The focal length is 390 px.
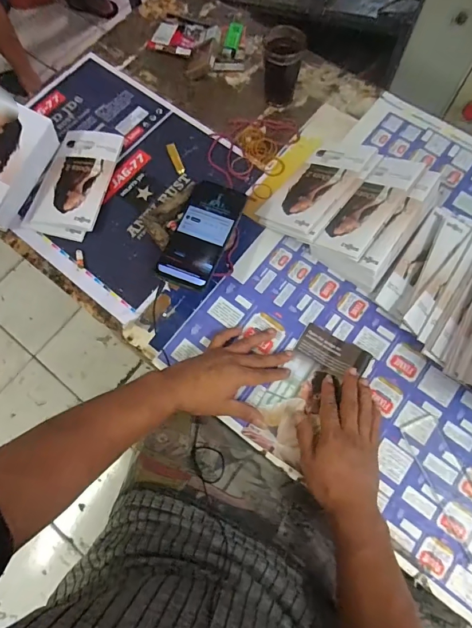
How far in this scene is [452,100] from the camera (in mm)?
655

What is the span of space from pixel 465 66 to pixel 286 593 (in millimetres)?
775

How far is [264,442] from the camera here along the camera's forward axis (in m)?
0.49

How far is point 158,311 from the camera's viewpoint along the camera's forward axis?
552 millimetres

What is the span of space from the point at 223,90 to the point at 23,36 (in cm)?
168.7

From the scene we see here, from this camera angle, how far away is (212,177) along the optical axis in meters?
0.62

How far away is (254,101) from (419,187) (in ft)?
1.06

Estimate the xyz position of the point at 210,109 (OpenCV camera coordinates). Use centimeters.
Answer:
(-4.4, -35.3, 66.9)

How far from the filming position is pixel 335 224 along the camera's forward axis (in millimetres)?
542

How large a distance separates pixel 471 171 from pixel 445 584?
1.891 ft

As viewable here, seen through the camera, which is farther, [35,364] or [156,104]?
[35,364]

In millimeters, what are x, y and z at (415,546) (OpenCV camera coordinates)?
(210, 273, 455)

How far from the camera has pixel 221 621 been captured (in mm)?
316

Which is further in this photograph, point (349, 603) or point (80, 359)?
point (80, 359)

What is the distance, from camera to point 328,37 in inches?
32.81

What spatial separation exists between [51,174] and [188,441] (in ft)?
1.53

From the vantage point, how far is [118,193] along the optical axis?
2.013 ft

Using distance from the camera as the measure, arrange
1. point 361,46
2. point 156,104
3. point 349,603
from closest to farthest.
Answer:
point 349,603, point 156,104, point 361,46

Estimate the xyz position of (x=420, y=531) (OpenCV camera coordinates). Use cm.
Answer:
(21.7, 25.6, 45.8)

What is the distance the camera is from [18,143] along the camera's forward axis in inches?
22.54

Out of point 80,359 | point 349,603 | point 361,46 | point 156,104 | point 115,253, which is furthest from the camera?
point 80,359

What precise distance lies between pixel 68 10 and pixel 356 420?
7.105 feet

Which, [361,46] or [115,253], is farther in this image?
[361,46]
